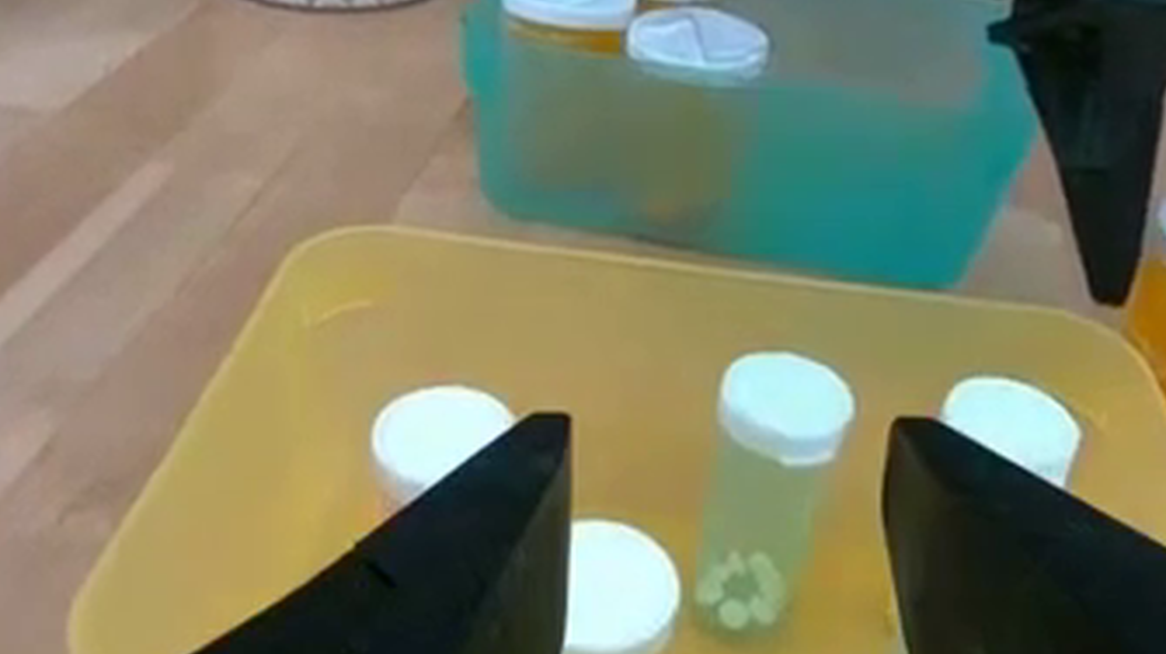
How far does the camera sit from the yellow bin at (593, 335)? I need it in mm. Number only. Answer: 265
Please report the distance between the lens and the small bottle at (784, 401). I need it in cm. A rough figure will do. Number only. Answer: 23
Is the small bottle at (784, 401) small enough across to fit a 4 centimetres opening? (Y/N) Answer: Y.
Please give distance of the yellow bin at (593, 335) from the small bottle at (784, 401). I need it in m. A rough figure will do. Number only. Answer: 0.06
